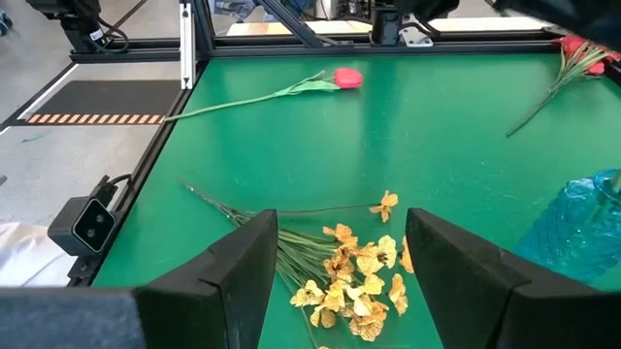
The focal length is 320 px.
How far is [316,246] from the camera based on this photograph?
309 millimetres

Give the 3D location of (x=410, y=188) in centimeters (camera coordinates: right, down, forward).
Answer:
(12.5, 2.0, 38.3)

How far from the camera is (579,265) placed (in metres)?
0.24

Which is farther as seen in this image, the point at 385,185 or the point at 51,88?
the point at 51,88

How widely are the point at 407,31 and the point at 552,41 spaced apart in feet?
0.92

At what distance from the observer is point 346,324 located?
27.2 cm

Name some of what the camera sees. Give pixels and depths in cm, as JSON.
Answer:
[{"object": "red tulip", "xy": [346, 78], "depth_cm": 53.3}]

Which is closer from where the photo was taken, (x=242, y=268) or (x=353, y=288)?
(x=242, y=268)

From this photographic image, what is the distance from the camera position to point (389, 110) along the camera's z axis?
0.50m

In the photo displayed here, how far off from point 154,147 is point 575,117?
2.055ft

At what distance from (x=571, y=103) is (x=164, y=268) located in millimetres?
623

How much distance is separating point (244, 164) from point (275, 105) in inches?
5.54

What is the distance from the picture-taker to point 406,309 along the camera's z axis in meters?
0.28

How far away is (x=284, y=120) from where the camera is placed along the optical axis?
19.18 inches

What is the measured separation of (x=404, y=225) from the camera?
34.5 cm

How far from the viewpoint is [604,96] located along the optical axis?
498 mm

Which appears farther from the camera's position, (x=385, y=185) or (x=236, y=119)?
(x=236, y=119)

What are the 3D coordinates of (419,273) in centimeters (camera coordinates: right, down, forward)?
(3.4, 3.1, 9.5)
